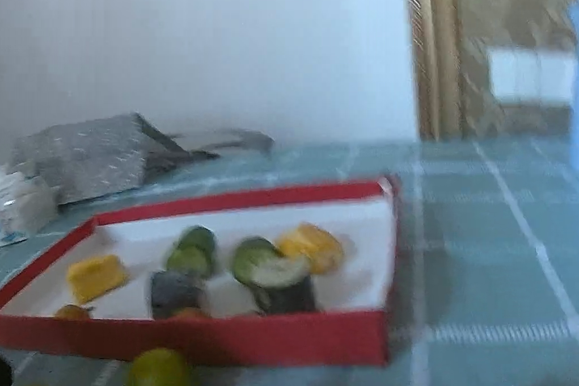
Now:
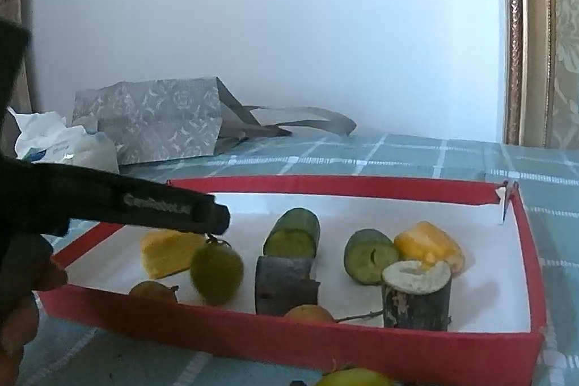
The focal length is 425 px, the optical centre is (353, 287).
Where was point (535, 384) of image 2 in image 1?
[394, 356]
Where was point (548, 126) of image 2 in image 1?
[462, 117]
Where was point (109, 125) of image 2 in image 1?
[44, 168]
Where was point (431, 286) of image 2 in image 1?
[288, 279]
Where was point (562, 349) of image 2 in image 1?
[431, 322]
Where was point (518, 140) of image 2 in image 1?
[434, 136]
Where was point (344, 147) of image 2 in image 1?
[261, 163]
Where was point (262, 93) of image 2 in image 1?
[188, 120]
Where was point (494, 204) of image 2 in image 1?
[380, 198]
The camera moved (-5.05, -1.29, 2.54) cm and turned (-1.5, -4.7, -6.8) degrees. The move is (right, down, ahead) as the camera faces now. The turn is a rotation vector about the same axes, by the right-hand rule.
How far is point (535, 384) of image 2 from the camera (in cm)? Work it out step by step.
Match in image 1: (394, 356)
Lens distortion: too large to triangulate
Depth ≈ 18.2 cm
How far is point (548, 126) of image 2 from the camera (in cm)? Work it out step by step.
Match in image 1: (462, 117)
Lens distortion: too large to triangulate
Depth ≈ 61.6 cm
